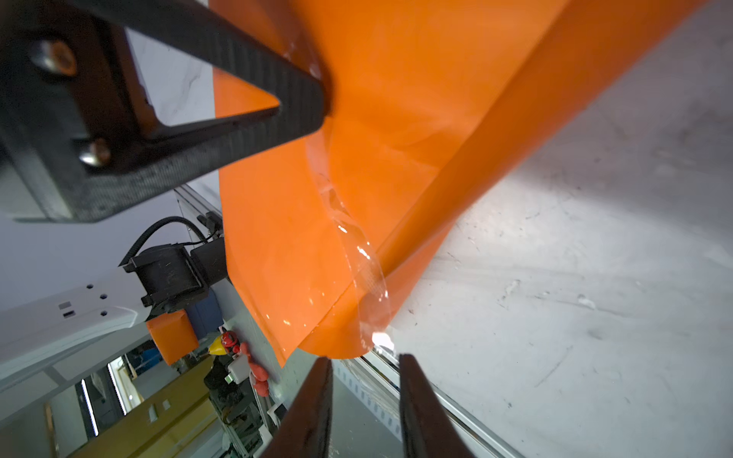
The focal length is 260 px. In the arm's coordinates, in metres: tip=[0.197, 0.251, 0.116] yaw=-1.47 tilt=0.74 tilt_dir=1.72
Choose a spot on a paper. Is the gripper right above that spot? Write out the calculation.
Paper: at (396, 99)
Spot straight below the gripper: (468, 246)
Offset right in the image ≈ -0.006 m
Offset up in the image ≈ 0.083 m
Image right, in the arm's axes = (cos(yaw), sin(yaw)) = (cos(-1.47), sin(-1.47)) = (0.101, -0.995)
Image up, in the arm's axes = (-sin(yaw), cos(yaw)) = (0.995, 0.101)
Move = offset right · image right + offset up · image up = -0.006 · (0.101, -0.995) + 0.083 · (0.995, 0.101) = (0.082, 0.014) m
New position = tip + move = (0.197, 0.251) + (0.082, 0.014) = (0.279, 0.265) m
Distance to move = √(0.082² + 0.014²) = 0.083 m
Lined up (within 0.02 m)? 0.083 ≥ 0.02, so no
